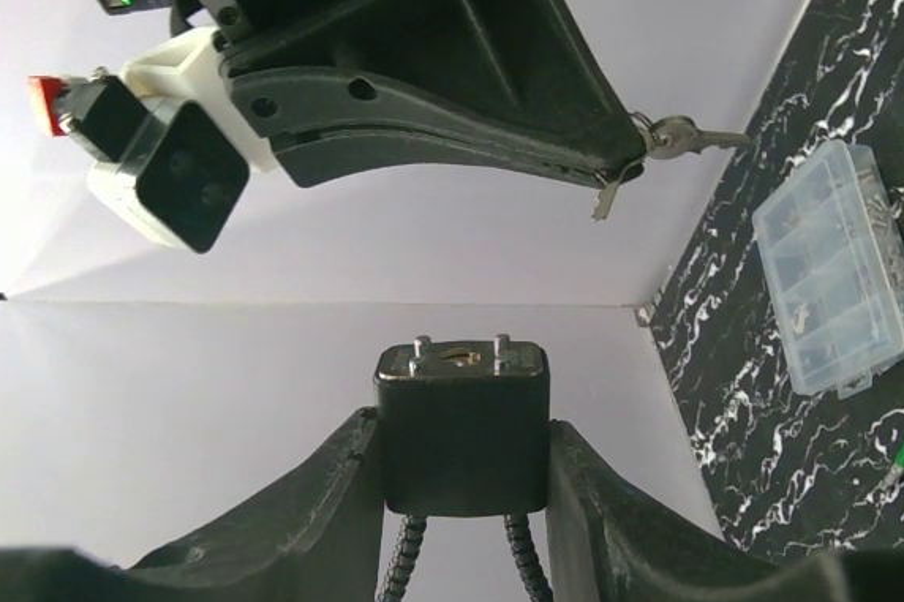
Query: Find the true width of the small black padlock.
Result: 32 millimetres
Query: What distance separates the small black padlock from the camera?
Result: 125 millimetres
